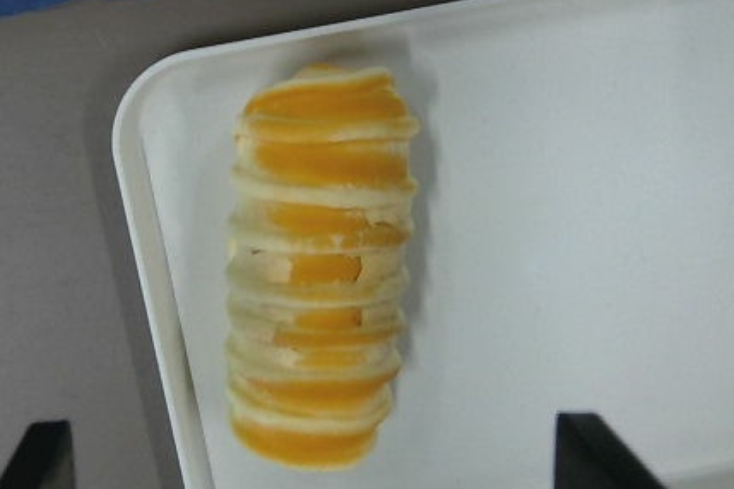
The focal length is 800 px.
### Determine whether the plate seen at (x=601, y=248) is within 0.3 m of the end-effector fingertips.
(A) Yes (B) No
A

